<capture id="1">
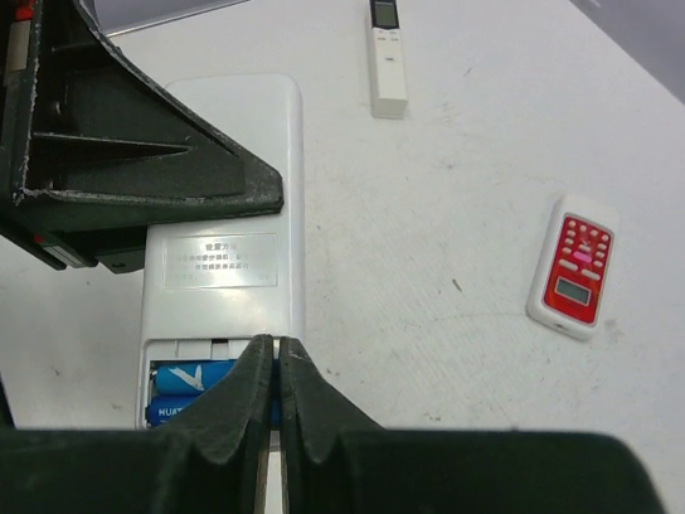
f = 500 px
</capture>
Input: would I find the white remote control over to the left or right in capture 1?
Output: Right.
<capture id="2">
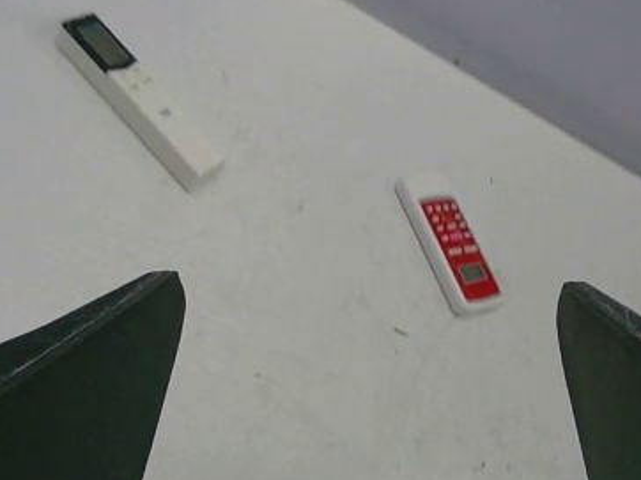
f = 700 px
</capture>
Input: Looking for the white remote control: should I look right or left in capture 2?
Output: Left.
